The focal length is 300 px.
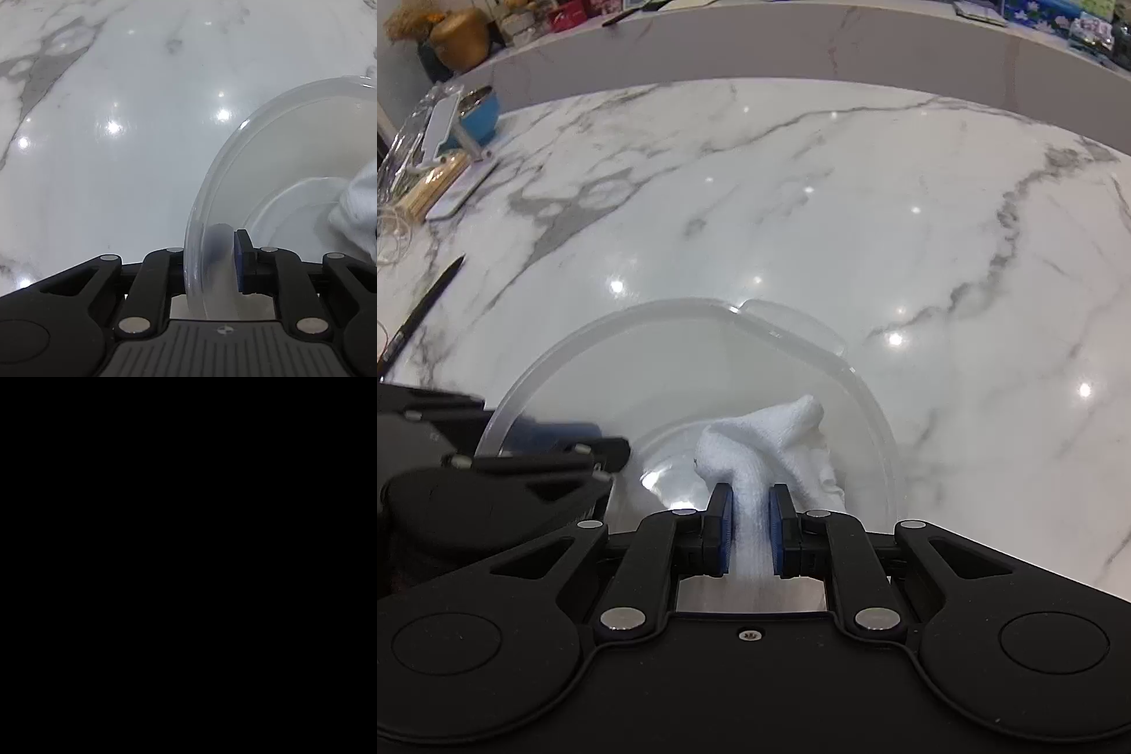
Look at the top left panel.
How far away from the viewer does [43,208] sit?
18.4 centimetres

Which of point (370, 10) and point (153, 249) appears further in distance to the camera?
point (370, 10)

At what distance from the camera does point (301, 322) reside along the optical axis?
0.059 metres

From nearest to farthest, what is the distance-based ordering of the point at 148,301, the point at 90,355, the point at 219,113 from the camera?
the point at 90,355
the point at 148,301
the point at 219,113

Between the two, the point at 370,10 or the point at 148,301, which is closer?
the point at 148,301

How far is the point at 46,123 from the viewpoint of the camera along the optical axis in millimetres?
209

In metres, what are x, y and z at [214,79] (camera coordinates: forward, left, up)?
(0.209, -0.018, 0.079)

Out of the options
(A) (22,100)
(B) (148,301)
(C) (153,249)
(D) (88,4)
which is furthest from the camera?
(D) (88,4)

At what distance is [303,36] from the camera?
0.724 feet

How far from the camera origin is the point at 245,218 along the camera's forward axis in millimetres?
166

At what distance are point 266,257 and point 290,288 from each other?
1.03 inches

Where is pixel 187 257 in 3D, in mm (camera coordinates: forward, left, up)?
(105, 1, -24)

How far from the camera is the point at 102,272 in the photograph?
0.090m

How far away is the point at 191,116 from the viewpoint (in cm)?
19.9

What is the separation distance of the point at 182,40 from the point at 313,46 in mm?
110

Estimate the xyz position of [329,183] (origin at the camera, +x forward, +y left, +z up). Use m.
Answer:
(0.164, -0.082, 0.002)

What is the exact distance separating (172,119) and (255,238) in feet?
0.310

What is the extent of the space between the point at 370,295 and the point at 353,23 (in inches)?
10.61

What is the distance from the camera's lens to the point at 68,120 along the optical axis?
207mm

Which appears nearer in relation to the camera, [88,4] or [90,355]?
[90,355]

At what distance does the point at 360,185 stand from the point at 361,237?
0.086 ft

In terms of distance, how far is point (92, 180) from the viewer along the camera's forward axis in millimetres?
188

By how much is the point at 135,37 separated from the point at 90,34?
0.154 ft
